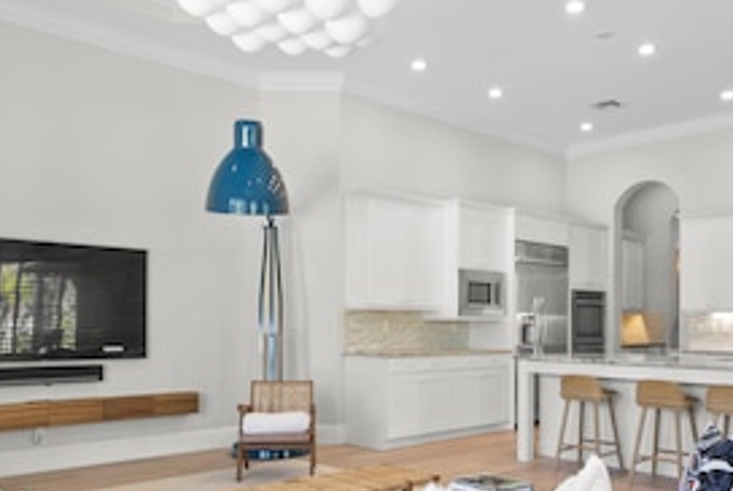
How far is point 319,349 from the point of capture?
680 centimetres

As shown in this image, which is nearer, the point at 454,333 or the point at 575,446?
the point at 575,446

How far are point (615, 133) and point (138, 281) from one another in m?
5.64

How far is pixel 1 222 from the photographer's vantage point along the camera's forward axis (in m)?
5.49

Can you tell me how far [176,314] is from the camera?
6.29m

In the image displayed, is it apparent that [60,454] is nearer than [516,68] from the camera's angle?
Yes

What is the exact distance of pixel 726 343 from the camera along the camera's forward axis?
25.1 ft

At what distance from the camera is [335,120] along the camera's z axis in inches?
276

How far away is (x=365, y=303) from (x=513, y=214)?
6.84ft

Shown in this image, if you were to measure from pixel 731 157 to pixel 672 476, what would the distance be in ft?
13.3

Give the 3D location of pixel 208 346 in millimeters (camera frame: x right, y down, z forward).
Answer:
(-1335, 900, 6445)

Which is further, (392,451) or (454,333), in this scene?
(454,333)

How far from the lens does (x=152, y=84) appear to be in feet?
20.9

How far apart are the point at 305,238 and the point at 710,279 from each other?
4.21 m

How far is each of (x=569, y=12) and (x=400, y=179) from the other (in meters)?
2.49

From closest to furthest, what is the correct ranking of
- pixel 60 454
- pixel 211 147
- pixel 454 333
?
1. pixel 60 454
2. pixel 211 147
3. pixel 454 333

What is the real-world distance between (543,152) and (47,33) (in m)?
5.54

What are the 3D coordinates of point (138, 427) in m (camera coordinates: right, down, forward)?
(-1.82, 1.49, 6.00)

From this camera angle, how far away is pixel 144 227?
20.3 feet

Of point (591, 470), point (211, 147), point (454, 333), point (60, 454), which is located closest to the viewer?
point (591, 470)

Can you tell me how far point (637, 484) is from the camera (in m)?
4.93

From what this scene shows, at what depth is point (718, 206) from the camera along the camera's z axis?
7791mm

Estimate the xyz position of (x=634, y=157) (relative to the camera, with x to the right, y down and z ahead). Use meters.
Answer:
(3.14, -0.98, 8.72)
